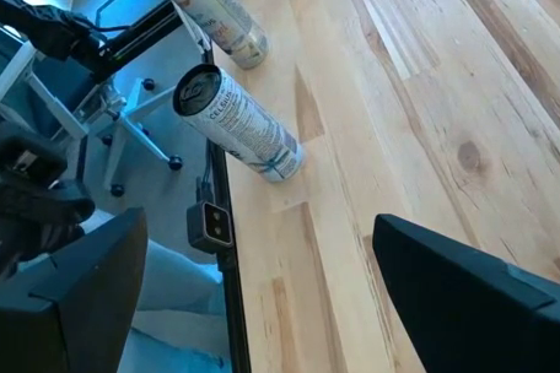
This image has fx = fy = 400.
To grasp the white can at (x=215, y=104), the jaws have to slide left.
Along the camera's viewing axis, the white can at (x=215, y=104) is 34 centimetres out.
